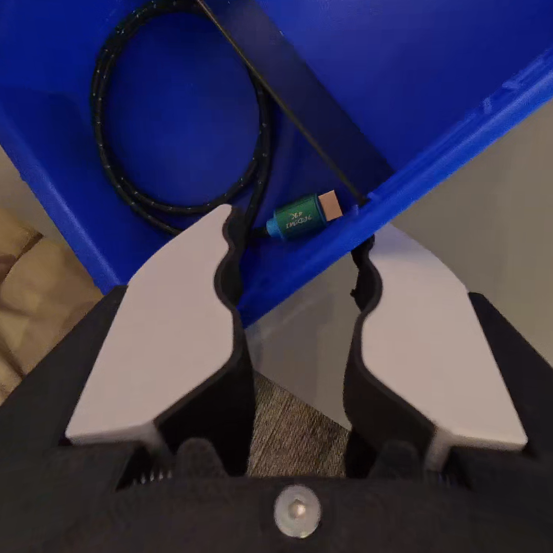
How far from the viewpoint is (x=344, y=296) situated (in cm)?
21.9

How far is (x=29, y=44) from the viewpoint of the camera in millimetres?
206

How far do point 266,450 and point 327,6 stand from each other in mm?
1100

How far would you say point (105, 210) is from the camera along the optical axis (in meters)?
0.214

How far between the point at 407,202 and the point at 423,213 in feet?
0.391

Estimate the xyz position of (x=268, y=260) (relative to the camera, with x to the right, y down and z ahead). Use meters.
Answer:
(-0.003, -0.008, 0.173)

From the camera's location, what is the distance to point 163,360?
0.076 metres

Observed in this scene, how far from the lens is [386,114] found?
0.157 meters

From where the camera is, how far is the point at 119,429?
0.216ft

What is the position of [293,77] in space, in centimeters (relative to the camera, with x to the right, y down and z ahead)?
(0.7, -7.7, 14.3)

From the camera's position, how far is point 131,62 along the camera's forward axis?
0.698ft

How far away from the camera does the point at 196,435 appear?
7.1cm

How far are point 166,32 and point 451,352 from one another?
21.3cm

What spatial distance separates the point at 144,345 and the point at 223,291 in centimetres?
2.3

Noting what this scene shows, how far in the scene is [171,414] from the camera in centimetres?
6.7

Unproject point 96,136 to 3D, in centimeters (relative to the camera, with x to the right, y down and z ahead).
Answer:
(-10.3, -8.1, 22.2)

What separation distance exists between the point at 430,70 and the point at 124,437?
0.161 metres
